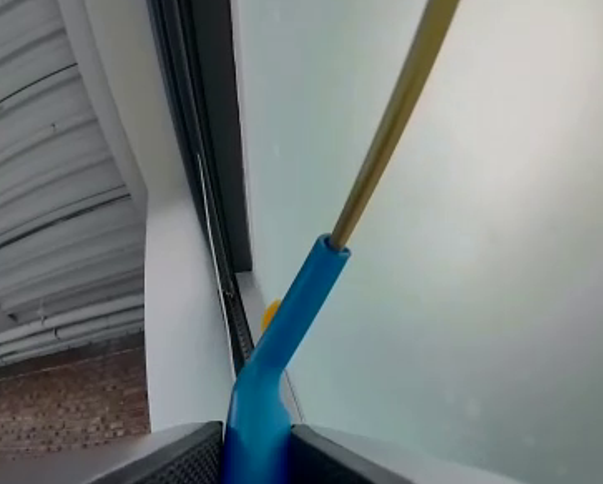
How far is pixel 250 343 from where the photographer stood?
0.499m

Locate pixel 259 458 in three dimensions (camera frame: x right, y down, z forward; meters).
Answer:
(-0.013, 0.076, 0.067)

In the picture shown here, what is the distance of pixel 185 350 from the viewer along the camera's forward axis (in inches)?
21.14

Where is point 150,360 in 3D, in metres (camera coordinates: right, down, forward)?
(-0.380, 0.284, 0.510)

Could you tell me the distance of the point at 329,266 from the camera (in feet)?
0.274

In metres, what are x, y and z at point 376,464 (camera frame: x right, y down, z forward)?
(0.023, 0.058, 0.051)

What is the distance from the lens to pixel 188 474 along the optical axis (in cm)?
5.0

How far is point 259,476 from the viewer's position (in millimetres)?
63

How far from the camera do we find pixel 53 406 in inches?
38.11

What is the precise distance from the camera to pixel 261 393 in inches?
3.22

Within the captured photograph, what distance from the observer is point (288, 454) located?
0.235 ft

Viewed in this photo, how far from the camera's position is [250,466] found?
65 mm
